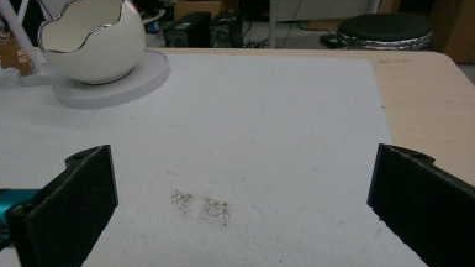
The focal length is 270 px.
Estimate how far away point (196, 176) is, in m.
0.23
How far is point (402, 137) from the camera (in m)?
0.26
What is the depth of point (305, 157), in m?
0.23
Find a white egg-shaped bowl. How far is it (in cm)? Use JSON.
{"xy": [90, 36], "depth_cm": 30.2}
